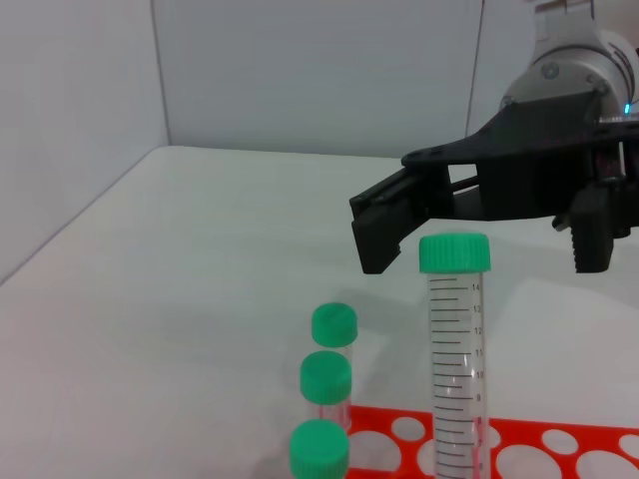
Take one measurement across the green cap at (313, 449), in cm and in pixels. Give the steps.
Real size ≈ 1.9 cm
Endpoints: (290, 449), (347, 449)
Size in the image = 347 - 290 = 57 px
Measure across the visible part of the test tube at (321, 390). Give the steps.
Real size ≈ 1.9 cm
Endpoints: (301, 390), (350, 390)
Size in the image = 350 - 301 = 49 px
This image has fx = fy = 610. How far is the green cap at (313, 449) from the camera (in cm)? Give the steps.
Depth = focal length × real size / size in the image = 610 × 1.9 / 57 = 20.3 cm
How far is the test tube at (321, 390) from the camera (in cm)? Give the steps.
Depth = focal length × real size / size in the image = 610 × 1.9 / 49 = 23.7 cm
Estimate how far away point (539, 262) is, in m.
0.542
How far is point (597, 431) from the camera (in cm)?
29.9
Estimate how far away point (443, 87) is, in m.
0.730
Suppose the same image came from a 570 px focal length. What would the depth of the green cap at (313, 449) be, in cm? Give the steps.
Depth = focal length × real size / size in the image = 570 × 1.9 / 57 = 19.0 cm
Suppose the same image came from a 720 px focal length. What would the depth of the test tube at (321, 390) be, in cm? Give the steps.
Depth = focal length × real size / size in the image = 720 × 1.9 / 49 = 27.9 cm
